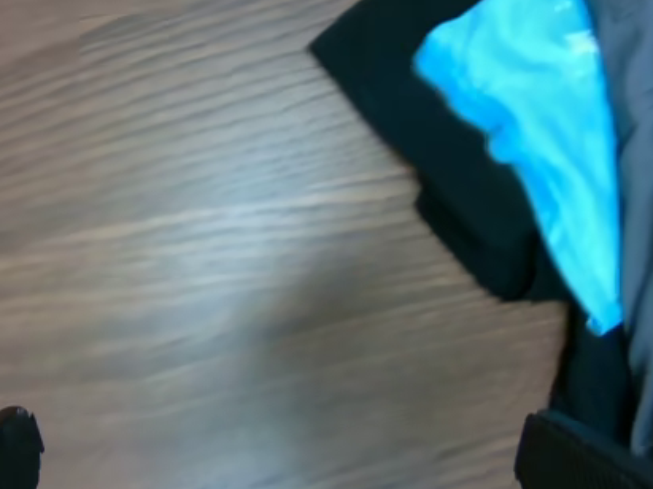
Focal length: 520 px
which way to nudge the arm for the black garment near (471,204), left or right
right
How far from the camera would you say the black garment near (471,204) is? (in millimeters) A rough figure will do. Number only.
284
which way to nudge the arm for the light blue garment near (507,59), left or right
right
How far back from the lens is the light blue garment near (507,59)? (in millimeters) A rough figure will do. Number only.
274
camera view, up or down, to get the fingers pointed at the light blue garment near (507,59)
up
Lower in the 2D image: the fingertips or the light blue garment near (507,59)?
the fingertips
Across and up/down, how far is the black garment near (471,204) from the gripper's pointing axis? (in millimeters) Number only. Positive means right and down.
[105, 25]
